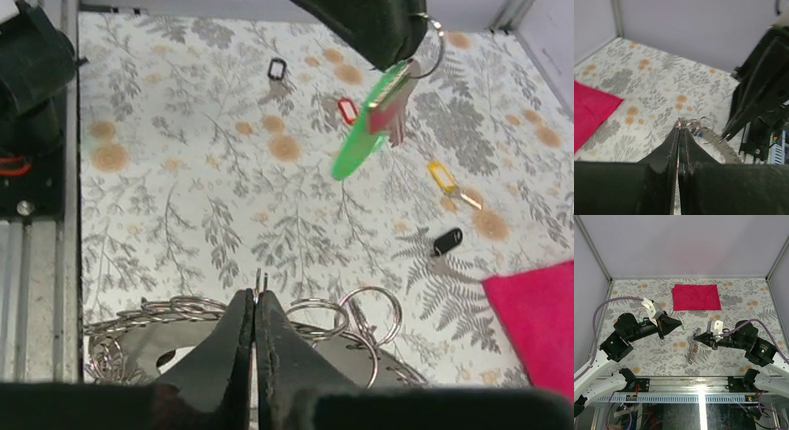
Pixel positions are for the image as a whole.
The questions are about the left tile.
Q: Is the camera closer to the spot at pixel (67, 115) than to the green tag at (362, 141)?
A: no
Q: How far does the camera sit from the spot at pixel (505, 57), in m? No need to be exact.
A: 0.82m
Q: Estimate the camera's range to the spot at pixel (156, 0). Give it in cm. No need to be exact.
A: 73cm
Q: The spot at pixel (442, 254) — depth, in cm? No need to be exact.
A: 55cm
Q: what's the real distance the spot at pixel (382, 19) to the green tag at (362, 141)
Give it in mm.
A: 39mm
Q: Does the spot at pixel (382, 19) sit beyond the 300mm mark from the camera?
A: no
